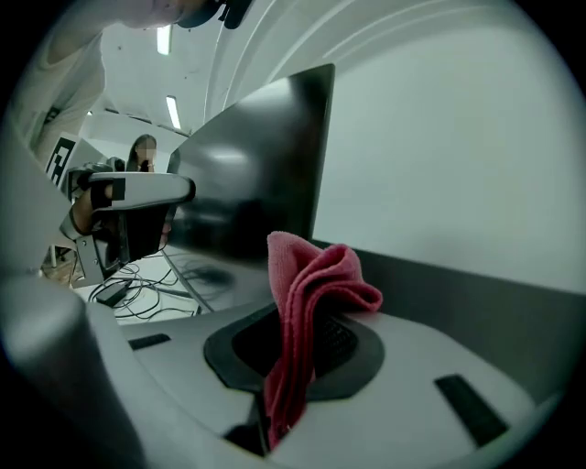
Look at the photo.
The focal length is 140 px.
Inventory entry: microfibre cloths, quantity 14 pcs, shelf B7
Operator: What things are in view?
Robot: A reddish-pink cloth, a large dark screen, tangled cables, a grey and black device, gripper parts, ceiling lights and a person in the background.
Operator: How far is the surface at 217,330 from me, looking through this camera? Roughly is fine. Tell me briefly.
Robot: 51mm, roughly.
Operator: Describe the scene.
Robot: A wide-angle wrist camera looks along a pale gripper that has a folded reddish-pink cloth at its centre. Behind it are a large dark screen, a white wall and tangled cables on a white surface. A person stands in the background at left, under bright ceiling lights.
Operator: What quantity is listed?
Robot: 14 pcs
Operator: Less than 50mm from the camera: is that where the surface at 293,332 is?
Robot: Nope.
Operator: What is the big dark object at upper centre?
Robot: It looks like a large, glossy black screen or monitor.
